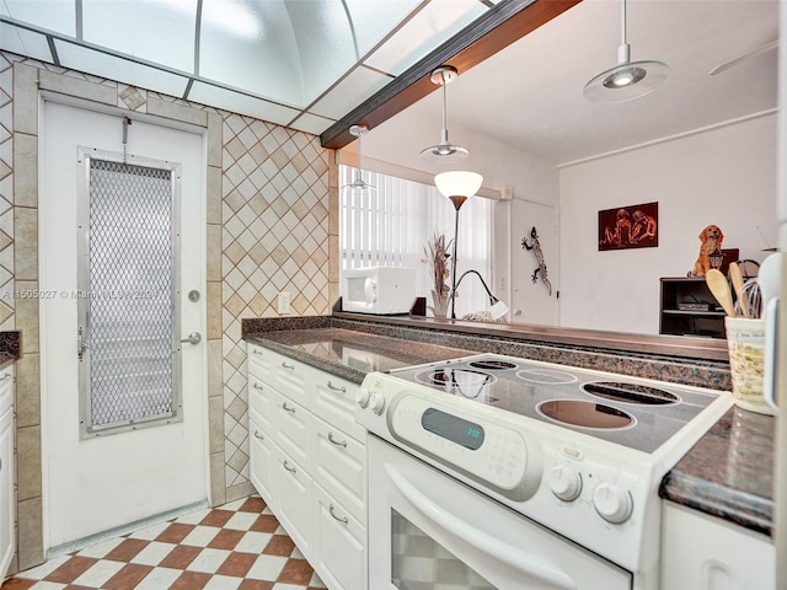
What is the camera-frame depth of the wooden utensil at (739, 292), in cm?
87.5
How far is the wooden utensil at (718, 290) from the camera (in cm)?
91.0
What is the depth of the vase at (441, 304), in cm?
270.5
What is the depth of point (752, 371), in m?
0.813
